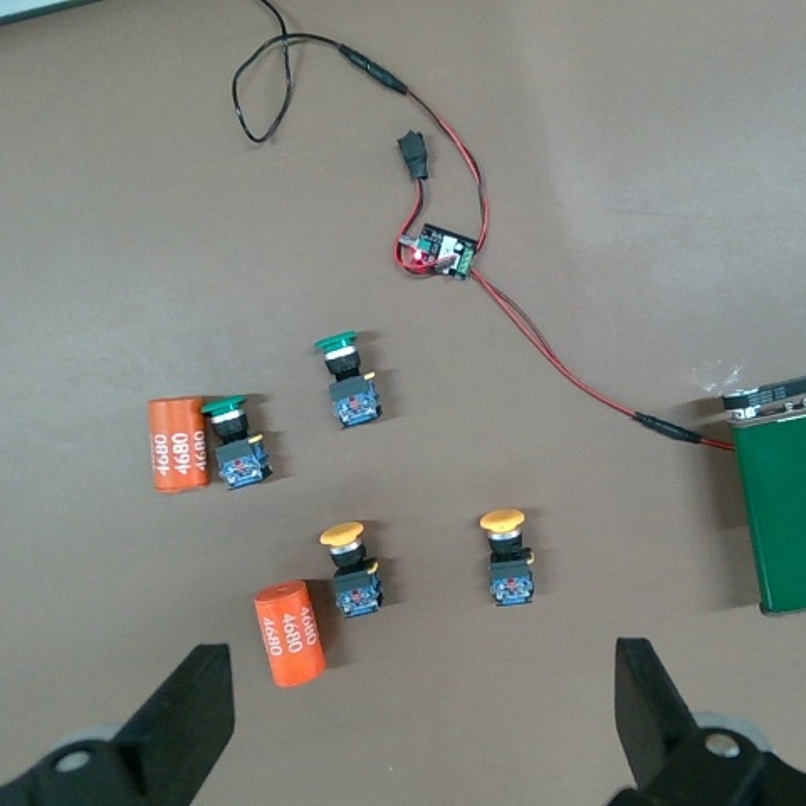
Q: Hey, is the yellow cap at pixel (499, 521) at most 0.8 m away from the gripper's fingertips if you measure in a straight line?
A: Yes.
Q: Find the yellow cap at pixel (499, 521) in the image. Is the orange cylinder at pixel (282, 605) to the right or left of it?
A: Left.
